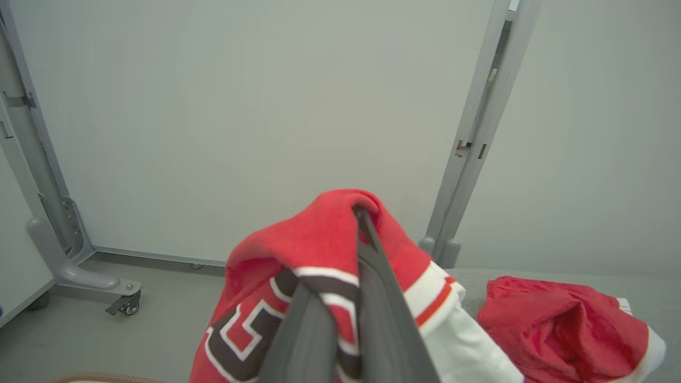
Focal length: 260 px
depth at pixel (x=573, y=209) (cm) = 64
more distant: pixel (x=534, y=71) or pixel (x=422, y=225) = pixel (x=422, y=225)
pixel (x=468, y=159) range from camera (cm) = 61
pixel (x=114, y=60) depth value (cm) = 52
